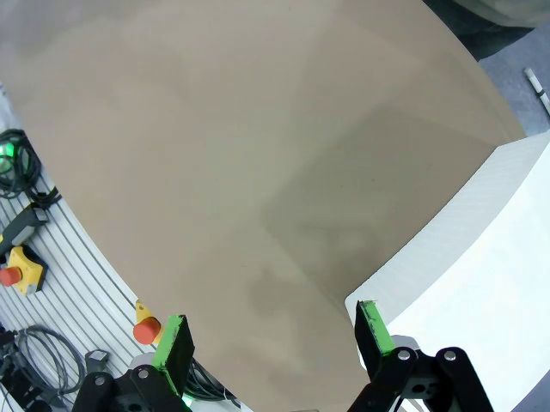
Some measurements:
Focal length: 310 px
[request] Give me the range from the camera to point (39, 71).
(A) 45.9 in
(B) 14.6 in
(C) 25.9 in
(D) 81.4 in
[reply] B
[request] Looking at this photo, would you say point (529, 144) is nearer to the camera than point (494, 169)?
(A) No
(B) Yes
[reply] B
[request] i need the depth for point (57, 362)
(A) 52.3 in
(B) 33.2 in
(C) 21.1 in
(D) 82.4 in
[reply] C
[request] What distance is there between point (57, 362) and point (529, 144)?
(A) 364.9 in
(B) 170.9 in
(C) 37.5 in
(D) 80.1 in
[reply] C
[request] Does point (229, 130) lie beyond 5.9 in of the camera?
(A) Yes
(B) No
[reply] A
